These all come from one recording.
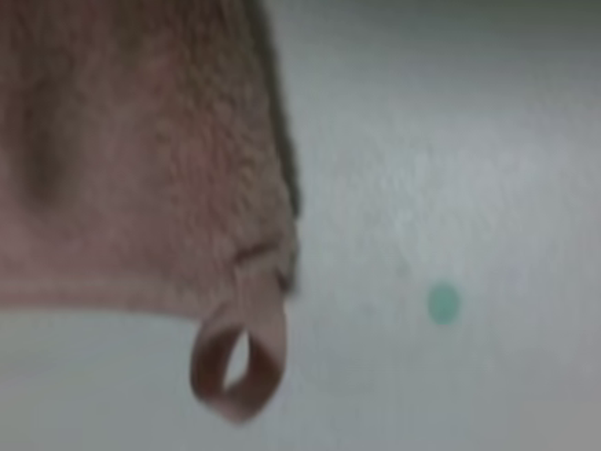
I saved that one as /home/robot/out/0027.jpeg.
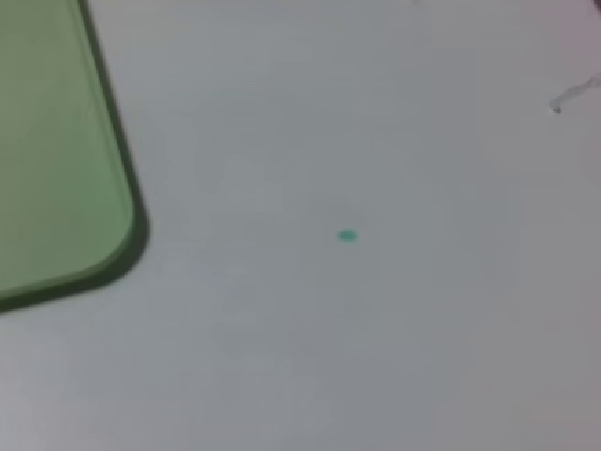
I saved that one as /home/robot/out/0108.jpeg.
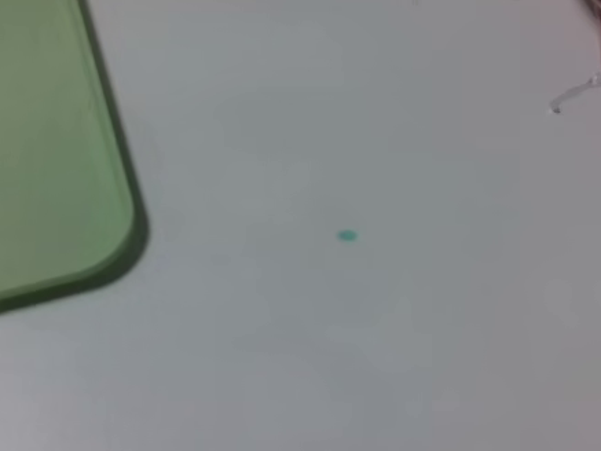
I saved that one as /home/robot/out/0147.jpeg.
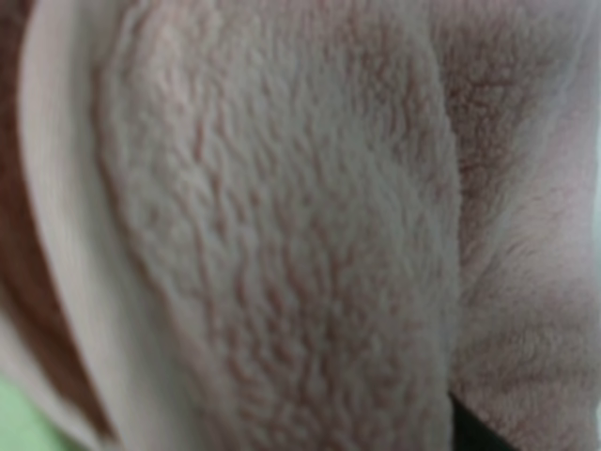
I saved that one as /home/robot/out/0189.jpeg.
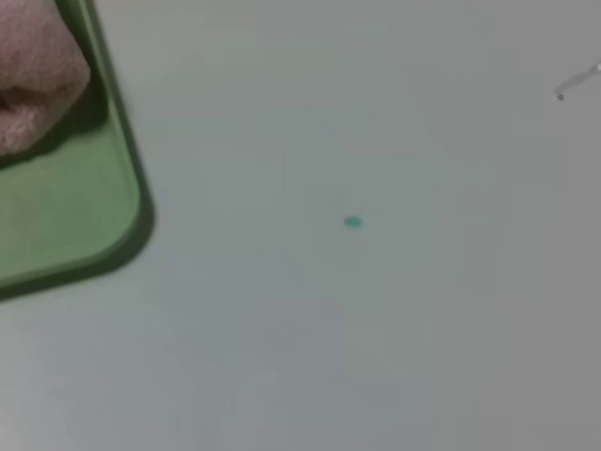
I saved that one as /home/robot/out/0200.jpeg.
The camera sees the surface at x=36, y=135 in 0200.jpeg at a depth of 0.420m.
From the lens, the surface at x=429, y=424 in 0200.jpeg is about 0.375m away.
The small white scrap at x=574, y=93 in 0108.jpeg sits 0.482m from the camera.
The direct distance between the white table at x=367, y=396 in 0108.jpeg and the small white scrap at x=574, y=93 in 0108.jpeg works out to 0.220m.
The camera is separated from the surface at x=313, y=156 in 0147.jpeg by 0.449m.
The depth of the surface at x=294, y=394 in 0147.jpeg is 0.380m.
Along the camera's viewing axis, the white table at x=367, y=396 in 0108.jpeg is 0.382m out.
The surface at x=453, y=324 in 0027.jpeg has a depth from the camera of 0.157m.
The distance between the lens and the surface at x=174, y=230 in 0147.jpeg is 0.420m.
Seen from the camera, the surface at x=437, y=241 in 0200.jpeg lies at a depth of 0.422m.
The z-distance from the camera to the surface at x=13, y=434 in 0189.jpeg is 0.187m.
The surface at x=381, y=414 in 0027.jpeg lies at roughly 0.171m from the camera.
